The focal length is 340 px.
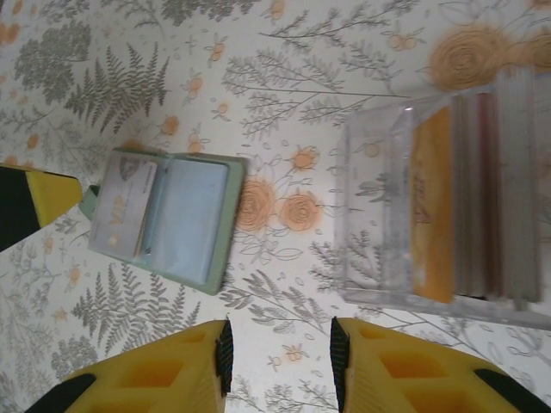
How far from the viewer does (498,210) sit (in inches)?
5.00

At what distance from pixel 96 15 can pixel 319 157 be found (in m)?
0.333

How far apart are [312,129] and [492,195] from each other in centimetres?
13.8

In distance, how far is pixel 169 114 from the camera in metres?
0.310

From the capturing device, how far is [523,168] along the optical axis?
0.394 feet

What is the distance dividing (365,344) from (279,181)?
0.608 feet

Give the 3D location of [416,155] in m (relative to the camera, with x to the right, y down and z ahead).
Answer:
(0.070, -0.026, 0.169)

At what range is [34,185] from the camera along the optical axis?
0.647 ft

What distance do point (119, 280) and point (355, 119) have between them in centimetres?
25.1

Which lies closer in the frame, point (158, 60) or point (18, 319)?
point (158, 60)

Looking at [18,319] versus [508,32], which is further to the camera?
[18,319]

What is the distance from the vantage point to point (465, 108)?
0.141 m

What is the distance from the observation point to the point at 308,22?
0.850 ft

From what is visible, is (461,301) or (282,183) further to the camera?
(282,183)

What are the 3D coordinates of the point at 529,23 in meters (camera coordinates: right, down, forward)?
(0.147, -0.107, 0.194)

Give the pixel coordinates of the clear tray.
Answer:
(370,258)

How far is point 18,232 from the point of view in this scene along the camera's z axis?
0.196 metres

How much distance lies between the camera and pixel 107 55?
364 millimetres
